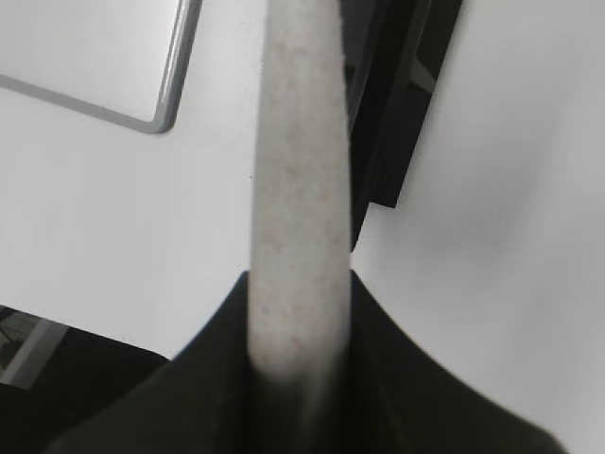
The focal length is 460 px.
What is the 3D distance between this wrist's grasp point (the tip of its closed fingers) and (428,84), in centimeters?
17.0

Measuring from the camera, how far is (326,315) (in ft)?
0.277

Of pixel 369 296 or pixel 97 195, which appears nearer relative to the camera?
pixel 369 296

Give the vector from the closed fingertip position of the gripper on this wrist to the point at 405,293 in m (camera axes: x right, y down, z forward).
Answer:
(0.072, 0.034, 0.206)

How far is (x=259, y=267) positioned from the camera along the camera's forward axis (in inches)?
3.40

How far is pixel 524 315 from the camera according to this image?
1.056 ft

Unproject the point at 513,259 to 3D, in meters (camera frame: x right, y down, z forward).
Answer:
(0.140, 0.034, 0.312)

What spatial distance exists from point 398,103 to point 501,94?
5.59 inches

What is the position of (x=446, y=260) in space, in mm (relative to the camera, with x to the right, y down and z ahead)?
(97, 35, 317)

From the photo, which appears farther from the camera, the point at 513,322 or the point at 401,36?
the point at 513,322

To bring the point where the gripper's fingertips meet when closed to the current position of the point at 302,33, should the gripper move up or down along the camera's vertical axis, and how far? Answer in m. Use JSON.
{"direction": "up", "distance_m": 0.058}

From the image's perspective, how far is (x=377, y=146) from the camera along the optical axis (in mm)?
177

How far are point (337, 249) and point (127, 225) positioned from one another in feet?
0.922

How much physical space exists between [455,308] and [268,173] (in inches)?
10.84

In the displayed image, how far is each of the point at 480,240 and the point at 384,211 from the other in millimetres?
67

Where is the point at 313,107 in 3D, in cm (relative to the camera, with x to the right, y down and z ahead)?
(0.2, -1.9, 8.5)

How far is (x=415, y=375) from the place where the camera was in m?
0.073

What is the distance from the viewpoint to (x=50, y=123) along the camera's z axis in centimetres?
32.0

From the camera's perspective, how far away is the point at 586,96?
28.2 cm

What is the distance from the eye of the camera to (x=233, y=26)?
29.3 cm

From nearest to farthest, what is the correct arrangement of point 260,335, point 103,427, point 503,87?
point 103,427 < point 260,335 < point 503,87

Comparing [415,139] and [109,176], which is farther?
[109,176]

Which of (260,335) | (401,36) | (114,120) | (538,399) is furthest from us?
(538,399)

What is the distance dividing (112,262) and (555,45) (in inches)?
12.82

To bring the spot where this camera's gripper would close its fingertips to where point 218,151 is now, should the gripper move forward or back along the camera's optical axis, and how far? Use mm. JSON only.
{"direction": "forward", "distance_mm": 193}

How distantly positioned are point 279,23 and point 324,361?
64 mm

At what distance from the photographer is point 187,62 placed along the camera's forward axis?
301mm
